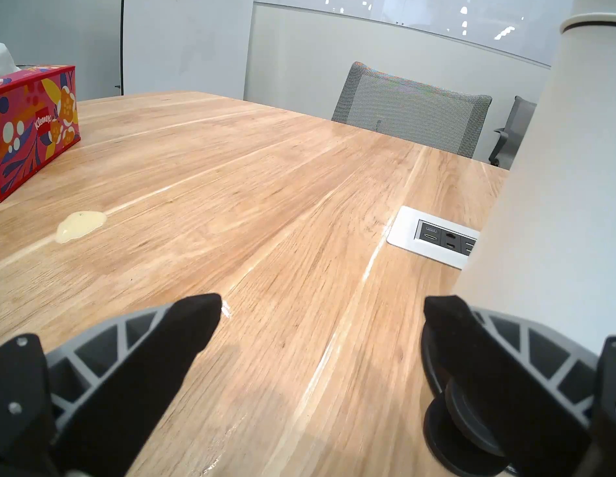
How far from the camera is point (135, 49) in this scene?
1.682m

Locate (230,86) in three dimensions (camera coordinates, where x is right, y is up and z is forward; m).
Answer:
(-0.662, 1.269, 2.533)

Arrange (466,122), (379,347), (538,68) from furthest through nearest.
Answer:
1. (538,68)
2. (466,122)
3. (379,347)

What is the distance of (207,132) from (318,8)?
2.361m

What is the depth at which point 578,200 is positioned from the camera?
0.119 metres

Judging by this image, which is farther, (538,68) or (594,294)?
(538,68)

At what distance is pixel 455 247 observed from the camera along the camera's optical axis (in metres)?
0.382

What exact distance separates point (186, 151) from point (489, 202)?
540 millimetres

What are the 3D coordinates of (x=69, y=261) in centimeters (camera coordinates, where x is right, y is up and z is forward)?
(-20.2, -2.1, 25.2)

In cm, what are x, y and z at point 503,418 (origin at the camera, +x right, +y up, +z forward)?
(4.6, -4.4, 6.8)

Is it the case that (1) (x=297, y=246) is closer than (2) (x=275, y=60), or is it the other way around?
(1) (x=297, y=246)

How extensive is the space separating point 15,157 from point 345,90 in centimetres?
89.9

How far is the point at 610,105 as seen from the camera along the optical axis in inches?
3.96

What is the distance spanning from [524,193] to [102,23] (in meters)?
2.375

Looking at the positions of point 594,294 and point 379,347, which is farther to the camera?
point 379,347

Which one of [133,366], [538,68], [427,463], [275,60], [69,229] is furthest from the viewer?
[275,60]

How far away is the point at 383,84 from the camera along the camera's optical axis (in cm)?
93.1

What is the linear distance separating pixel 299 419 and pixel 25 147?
42.4 cm

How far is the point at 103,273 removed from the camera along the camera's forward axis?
250mm

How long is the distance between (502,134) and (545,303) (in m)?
2.307

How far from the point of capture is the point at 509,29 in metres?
1.824

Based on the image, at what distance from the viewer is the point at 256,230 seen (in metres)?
0.342

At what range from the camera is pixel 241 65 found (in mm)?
2547
